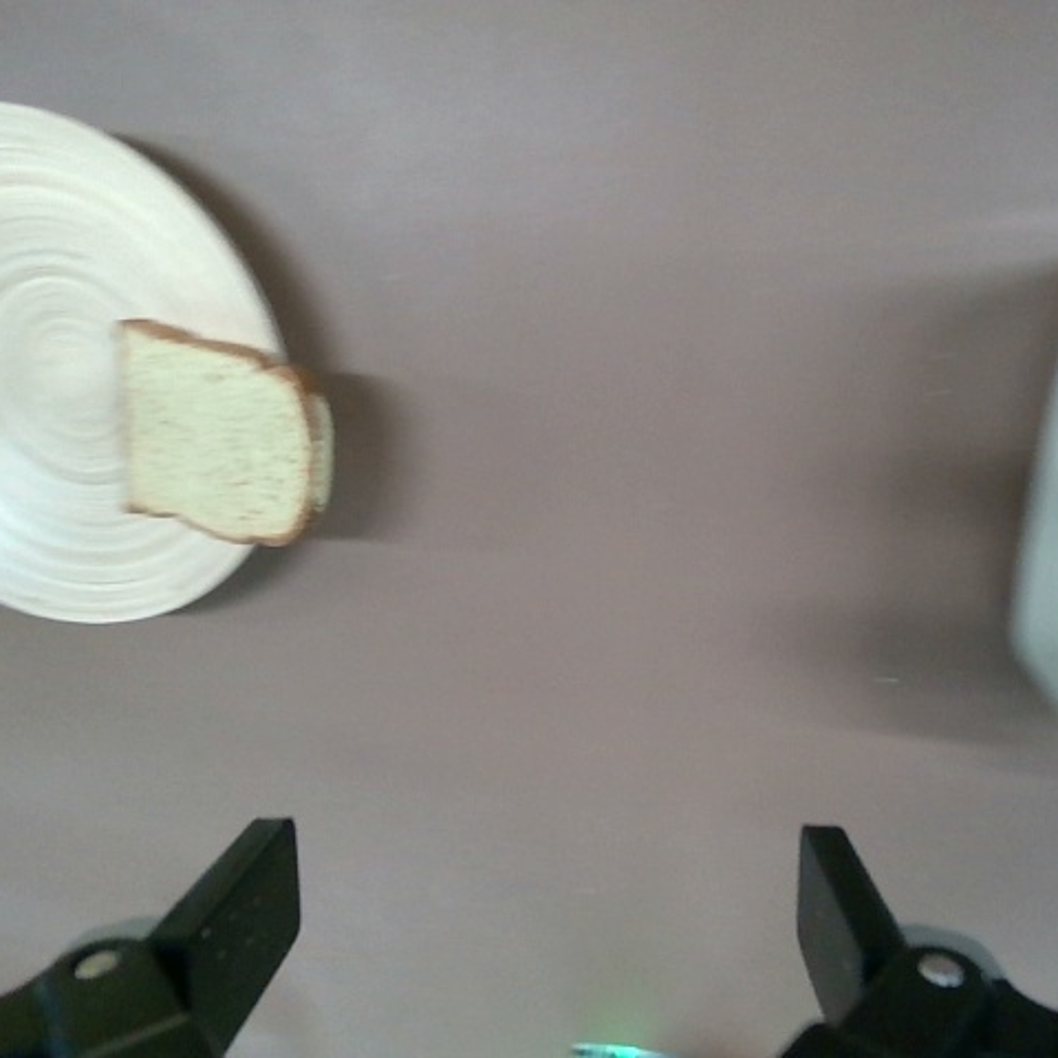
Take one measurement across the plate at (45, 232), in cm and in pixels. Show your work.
Real span ≈ 30.0 cm
Edge pixels: (92, 128), (92, 622)
Apparent span = 622 - 128 = 494 px
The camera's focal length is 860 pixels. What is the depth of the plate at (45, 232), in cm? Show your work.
Distance = focal length * real span / apparent span = 860 * 30.0 / 494 = 52.2 cm
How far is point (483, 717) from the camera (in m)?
0.571
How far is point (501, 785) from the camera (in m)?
0.586
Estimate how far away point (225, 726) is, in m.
0.599
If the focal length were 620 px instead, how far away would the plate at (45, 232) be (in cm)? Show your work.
Distance = focal length * real span / apparent span = 620 * 30.0 / 494 = 37.7 cm
